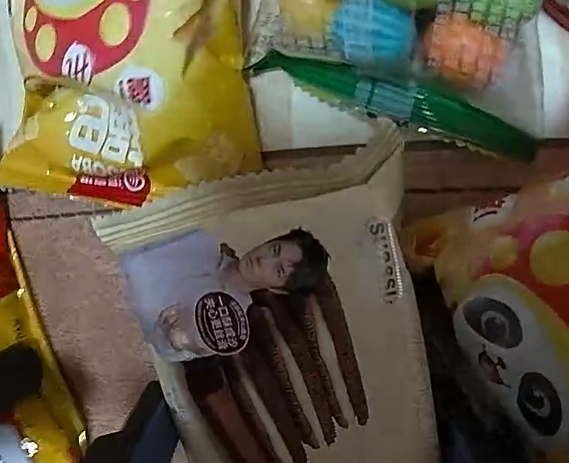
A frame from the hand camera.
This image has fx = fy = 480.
Question: farther from camera: point (0, 106) than point (405, 430)?
Answer: Yes.

Question: Checking: how far is point (171, 232) from point (150, 234)? Tell me briefly.
Answer: Taking depth into account, point (171, 232) and point (150, 234) are 0.4cm apart.

Question: How far does point (171, 232) lie from the point of view of this shot? Tell me briefly.
Answer: Relative to the camera, point (171, 232) sits at a depth of 8.4cm.

Question: I'm checking: point (262, 226) further than 4.8cm from the camera?
Answer: Yes.

Question: Estimate the distance that separates point (0, 106) and point (262, 226). Tell me briefly.
Answer: Point (0, 106) and point (262, 226) sit about 17.6cm from each other.

